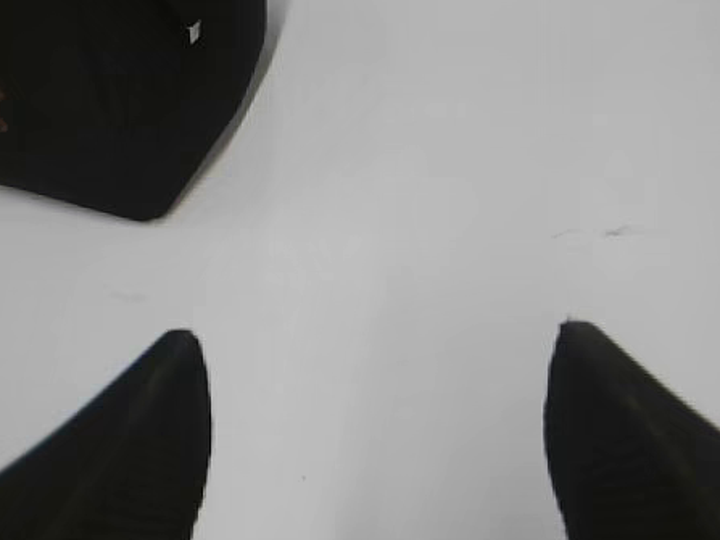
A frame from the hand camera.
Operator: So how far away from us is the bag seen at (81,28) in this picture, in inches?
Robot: 12.9 inches from the camera.
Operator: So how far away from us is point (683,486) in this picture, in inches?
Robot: 3.0 inches from the camera.
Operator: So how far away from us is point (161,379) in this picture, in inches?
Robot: 4.0 inches from the camera.
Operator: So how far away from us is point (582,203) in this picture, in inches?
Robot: 16.0 inches from the camera.
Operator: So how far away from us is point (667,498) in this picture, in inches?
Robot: 3.1 inches from the camera.
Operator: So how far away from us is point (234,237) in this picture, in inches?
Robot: 15.8 inches from the camera.
